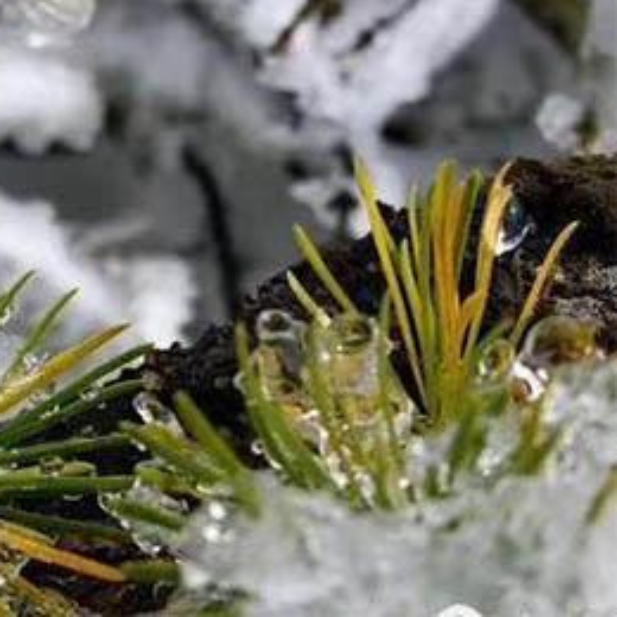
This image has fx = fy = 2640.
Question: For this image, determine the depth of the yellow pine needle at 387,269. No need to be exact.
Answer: ~10 inches

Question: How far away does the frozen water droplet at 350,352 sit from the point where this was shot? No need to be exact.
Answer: ~10 inches

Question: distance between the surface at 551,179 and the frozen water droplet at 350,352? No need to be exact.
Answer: ~2 inches

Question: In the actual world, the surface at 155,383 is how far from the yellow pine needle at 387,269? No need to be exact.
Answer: ~1 inch

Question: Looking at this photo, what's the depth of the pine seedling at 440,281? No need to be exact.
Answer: ~10 inches

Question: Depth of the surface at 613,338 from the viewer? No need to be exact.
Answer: ~11 inches

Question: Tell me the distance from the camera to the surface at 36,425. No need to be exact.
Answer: ~11 inches

